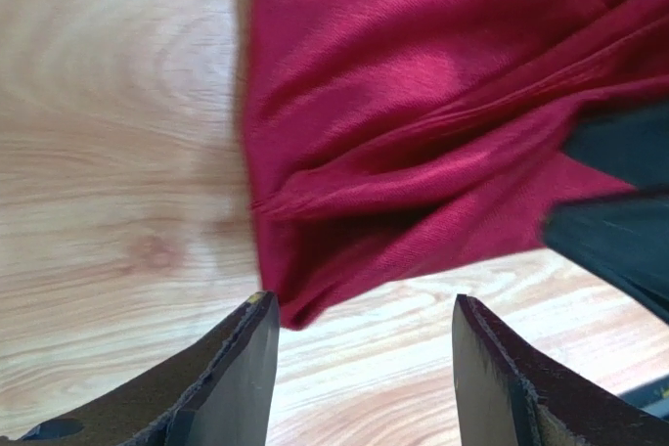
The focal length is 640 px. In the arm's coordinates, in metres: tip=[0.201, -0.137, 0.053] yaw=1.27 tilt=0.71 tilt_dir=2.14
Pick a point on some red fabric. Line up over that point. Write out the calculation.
Red fabric: at (487, 0)
Going straight down, the gripper lands at: (294, 248)
Offset right in the picture ≈ 0.066 m
Offset up in the picture ≈ 0.069 m
Picture right, in the arm's axes = (cos(yaw), sin(yaw)) = (cos(1.27), sin(1.27)) = (0.296, 0.955)
Picture up, in the arm's axes = (-sin(yaw), cos(yaw)) = (-0.955, 0.296)
Move = offset right · picture right + offset up · picture up = 0.066 · (0.296, 0.955) + 0.069 · (-0.955, 0.296) = (-0.046, 0.083) m
New position = tip + move = (0.201, -0.137) + (-0.046, 0.083) = (0.155, -0.054) m
Distance to move = √((-0.046)² + 0.083²) = 0.095 m
Lined up before the move (within 0.02 m)? 0.095 ≥ 0.02, so no
